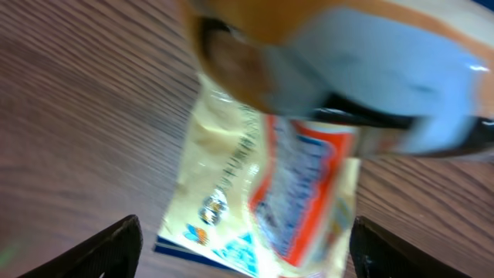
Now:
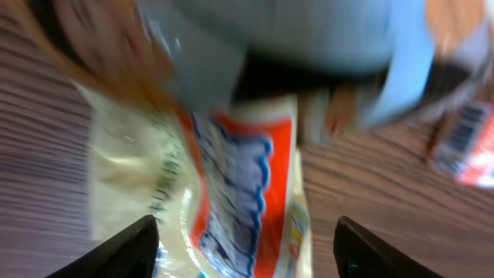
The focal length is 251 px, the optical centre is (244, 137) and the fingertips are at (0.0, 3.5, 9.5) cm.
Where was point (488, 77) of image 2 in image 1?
out of view
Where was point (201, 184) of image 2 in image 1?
[267, 164]
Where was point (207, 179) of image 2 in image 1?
[274, 161]
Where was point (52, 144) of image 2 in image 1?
[167, 105]
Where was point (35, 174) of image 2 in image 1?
[152, 124]
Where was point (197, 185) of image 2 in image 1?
[264, 163]
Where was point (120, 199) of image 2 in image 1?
[203, 158]
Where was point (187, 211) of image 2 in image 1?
[251, 181]
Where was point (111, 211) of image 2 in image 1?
[196, 165]
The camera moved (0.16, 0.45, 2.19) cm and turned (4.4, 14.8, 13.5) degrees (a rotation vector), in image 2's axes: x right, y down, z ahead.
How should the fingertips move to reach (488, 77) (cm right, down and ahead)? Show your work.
Same point in image 1: out of view, so can't triangulate
Depth by eye ≈ 14.1 cm
Right of the camera ≈ 13.9 cm
Down from the camera ≈ -3.4 cm
From the fingertips = (right, down, depth) − fingertips = (13.9, -3.4, 14.1) − (0.0, 3.5, 9.5) = (13.9, -6.9, 4.6) cm
Is that point where the fingertips would close? no
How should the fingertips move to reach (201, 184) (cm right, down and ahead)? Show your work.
Same point in image 1: (267, 164)
Lens distortion: small, but there's too little parallax to triangulate reliably
Depth by eye ≈ 10.3 cm
Right of the camera = (x − centre x) × depth ÷ focal length = (201 − 244) × 10.3 ÷ 251 = -1.8 cm
Down from the camera = (y − centre y) × depth ÷ focal length = (184 − 137) × 10.3 ÷ 251 = 1.9 cm
From the fingertips = (right, down, depth) − fingertips = (-1.8, 1.9, 10.3) − (0.0, 3.5, 9.5) = (-1.8, -1.6, 0.8) cm
Is that point where the fingertips would close? maybe
